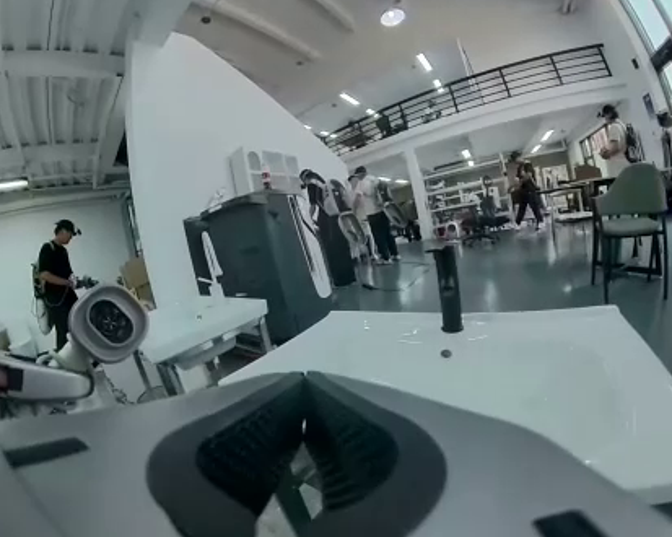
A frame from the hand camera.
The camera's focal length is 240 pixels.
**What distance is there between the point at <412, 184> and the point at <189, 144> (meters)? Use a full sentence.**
The estimated distance from the point at <189, 144> to the point at <412, 184> is 4.91 m.

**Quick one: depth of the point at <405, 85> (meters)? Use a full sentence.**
The distance between the camera and the point at <405, 85> comes out to 6.09 m.

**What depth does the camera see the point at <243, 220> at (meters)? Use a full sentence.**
The distance between the camera and the point at <243, 220> comes out to 1.36 m.

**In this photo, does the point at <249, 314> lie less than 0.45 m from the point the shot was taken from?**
No

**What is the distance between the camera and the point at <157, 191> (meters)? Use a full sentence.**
The point at <157, 191> sits 1.20 m from the camera.

